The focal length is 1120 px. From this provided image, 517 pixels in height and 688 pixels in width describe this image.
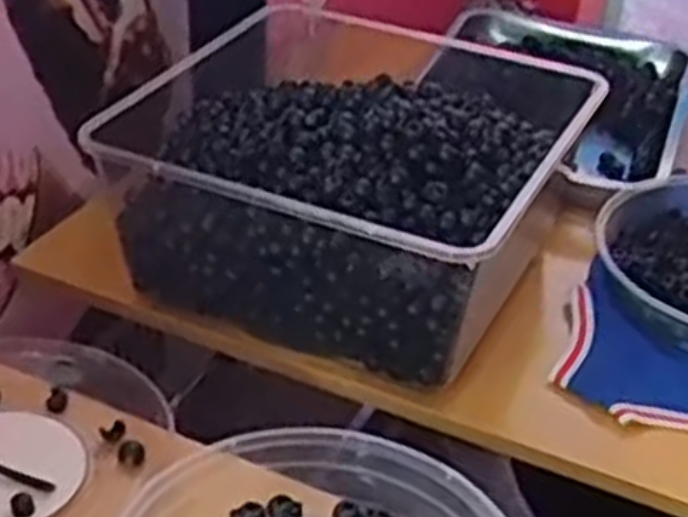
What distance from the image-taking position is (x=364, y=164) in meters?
0.763

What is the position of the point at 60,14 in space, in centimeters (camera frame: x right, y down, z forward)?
(-22.1, -19.0, 88.3)

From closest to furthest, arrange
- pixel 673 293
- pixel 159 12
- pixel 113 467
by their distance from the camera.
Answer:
pixel 113 467 < pixel 673 293 < pixel 159 12

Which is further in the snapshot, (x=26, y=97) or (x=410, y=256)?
(x=26, y=97)

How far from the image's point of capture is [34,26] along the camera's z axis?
2.822 feet

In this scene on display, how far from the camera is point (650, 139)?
111.8cm

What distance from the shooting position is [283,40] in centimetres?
100.7

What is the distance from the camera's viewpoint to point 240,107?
34.10 inches

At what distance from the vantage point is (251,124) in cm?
83.6

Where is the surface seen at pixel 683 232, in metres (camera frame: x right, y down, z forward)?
(0.291, -0.022, 0.960)

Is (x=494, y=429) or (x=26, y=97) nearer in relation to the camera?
(x=494, y=429)

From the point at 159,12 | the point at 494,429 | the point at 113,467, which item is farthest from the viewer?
the point at 159,12

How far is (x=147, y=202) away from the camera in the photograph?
776 mm

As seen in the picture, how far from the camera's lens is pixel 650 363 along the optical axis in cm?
82.1

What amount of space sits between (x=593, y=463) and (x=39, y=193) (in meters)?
0.495

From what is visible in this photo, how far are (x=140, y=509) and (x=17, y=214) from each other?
413mm

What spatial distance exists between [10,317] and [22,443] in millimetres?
290

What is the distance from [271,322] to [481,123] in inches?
8.22

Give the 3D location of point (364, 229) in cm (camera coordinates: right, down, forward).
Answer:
(1.3, -1.8, 68.3)

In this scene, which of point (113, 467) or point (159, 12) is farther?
point (159, 12)

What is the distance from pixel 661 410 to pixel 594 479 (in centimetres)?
7.7

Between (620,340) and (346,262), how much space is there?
0.796 ft

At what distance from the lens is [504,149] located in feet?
2.647
